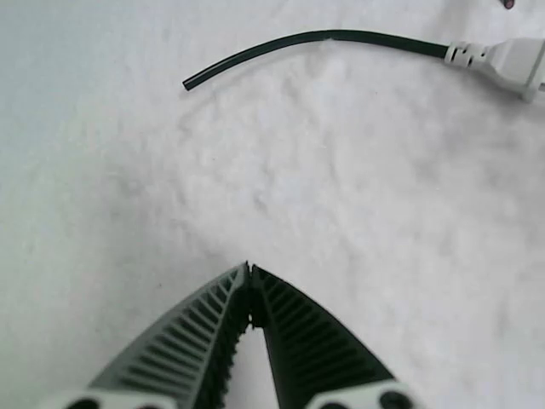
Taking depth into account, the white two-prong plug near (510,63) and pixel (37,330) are 215 millimetres apart.
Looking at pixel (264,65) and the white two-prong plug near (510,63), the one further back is pixel (264,65).
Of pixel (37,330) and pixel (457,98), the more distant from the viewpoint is pixel (37,330).
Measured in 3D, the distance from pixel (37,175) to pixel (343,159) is 141 millimetres.
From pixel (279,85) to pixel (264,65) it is 12 millimetres.
